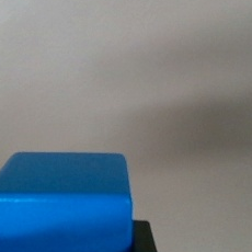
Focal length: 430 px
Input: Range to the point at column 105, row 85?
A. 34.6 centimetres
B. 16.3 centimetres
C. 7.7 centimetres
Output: A. 34.6 centimetres
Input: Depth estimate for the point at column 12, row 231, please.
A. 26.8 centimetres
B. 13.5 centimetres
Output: B. 13.5 centimetres
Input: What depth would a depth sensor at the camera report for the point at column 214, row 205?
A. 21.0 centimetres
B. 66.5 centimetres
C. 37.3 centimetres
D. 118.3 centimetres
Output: C. 37.3 centimetres
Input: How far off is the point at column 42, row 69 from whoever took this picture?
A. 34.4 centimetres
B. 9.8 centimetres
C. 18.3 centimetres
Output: A. 34.4 centimetres
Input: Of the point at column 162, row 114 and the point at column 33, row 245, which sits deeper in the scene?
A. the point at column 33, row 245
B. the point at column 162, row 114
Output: B. the point at column 162, row 114
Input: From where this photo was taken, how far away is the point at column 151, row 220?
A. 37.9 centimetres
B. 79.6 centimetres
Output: A. 37.9 centimetres
